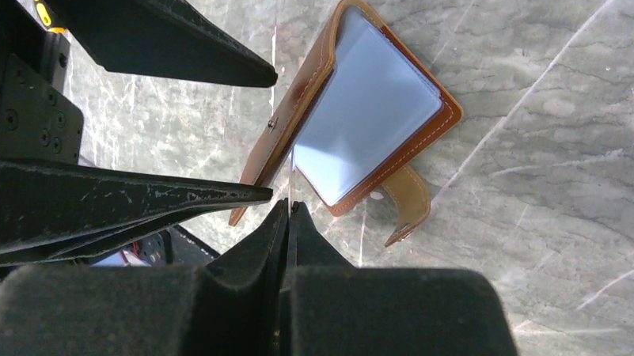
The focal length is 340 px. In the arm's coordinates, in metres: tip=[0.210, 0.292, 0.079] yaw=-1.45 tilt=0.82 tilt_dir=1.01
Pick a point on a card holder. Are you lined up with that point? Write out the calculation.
Card holder: pixel (392, 176)
Spot straight below the gripper: (357, 169)
Error right in the picture ≈ 0.017 m
Error up in the picture ≈ -0.002 m
Picture right, in the arm's axes = (cos(yaw), sin(yaw)) = (cos(-1.45), sin(-1.45)) = (0.121, -0.993)
Picture up, in the arm's axes = (-sin(yaw), cos(yaw)) = (0.993, 0.121)
Move = error right · picture right + error up · picture up = 0.017 · (0.121, -0.993) + (-0.002) · (0.993, 0.121) = (0.000, -0.017) m
Goal = tip + move = (0.210, 0.292) + (0.000, -0.017) = (0.210, 0.275) m
Length of the move = √(0.000² + (-0.017)²) = 0.017 m
Lined up (within 0.02 m)? 0.017 < 0.02, so yes
